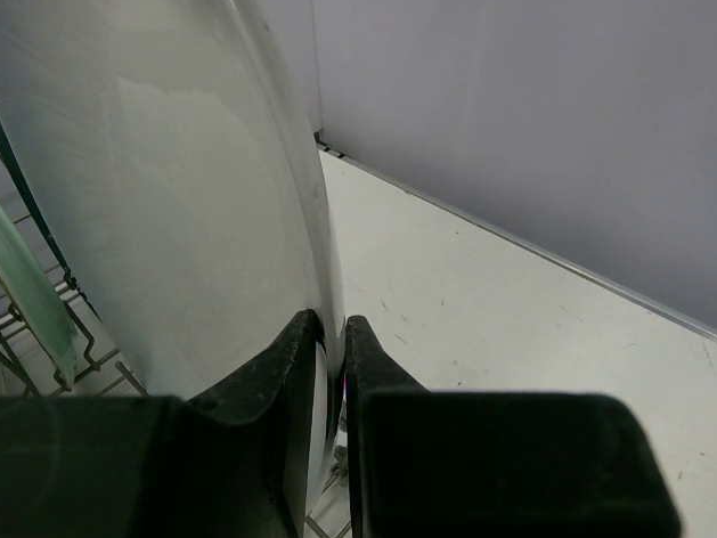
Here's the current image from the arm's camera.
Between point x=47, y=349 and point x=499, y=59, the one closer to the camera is point x=47, y=349.
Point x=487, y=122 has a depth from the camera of 51.2 cm.
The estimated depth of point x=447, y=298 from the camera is 46.4 cm.
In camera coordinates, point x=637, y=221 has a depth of 46.4 cm.
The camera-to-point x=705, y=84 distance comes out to 37.0 cm.
